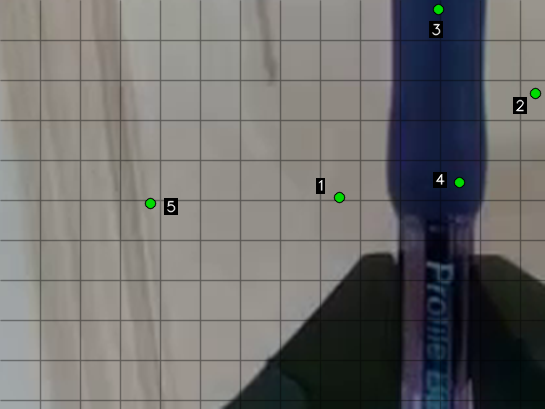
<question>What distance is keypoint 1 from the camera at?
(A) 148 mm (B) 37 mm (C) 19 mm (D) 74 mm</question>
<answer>A</answer>
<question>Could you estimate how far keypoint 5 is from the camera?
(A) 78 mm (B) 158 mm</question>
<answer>B</answer>
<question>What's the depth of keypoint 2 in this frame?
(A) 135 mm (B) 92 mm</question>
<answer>A</answer>
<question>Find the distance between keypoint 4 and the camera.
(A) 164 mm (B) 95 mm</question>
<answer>B</answer>
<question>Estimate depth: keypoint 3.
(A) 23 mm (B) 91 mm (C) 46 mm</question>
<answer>B</answer>
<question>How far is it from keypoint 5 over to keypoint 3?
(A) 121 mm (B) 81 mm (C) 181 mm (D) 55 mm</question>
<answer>B</answer>
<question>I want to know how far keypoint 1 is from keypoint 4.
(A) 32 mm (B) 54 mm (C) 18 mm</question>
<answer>B</answer>
